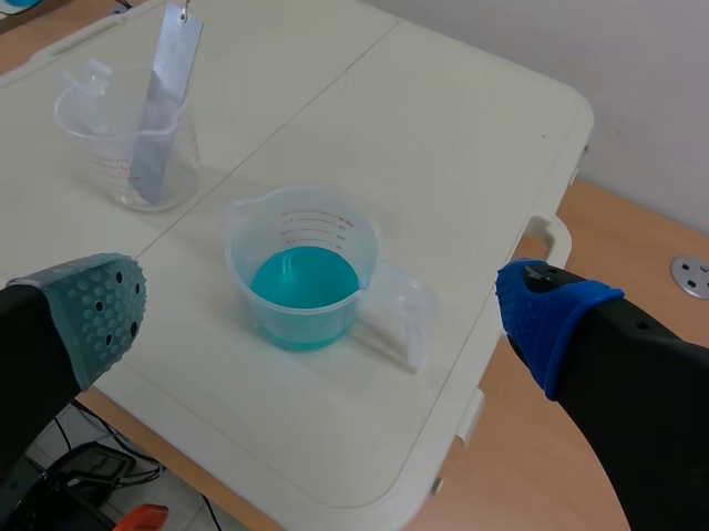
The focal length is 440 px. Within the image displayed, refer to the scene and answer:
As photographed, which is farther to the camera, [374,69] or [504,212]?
[374,69]

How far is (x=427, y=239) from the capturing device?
0.387 metres

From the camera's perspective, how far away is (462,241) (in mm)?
390

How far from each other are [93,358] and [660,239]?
85.7cm

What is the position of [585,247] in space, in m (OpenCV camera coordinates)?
(0.368, -0.026, 0.707)

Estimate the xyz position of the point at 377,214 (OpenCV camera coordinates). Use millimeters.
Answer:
(15, -45, 397)

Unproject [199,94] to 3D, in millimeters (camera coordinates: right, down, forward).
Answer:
(-172, -180, 460)

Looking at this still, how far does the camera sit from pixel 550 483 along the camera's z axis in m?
0.497

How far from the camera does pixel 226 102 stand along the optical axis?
458 mm

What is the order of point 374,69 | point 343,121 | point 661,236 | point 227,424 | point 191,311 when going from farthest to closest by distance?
point 661,236, point 374,69, point 343,121, point 191,311, point 227,424

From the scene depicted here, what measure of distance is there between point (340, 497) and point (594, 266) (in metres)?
0.587

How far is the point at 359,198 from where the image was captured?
405 millimetres

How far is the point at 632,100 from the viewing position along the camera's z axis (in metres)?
0.640

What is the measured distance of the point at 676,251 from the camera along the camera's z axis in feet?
2.357

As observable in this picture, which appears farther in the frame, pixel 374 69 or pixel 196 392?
pixel 374 69

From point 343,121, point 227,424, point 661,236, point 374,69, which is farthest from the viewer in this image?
point 661,236

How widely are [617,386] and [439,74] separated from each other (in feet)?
1.667

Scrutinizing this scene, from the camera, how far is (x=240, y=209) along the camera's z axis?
10.92 inches

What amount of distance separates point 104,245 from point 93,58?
25.9 cm

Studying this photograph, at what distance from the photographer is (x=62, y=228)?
356mm

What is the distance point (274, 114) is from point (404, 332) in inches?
10.68

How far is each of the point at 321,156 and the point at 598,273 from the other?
50.1 centimetres

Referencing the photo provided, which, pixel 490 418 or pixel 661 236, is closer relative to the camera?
pixel 490 418
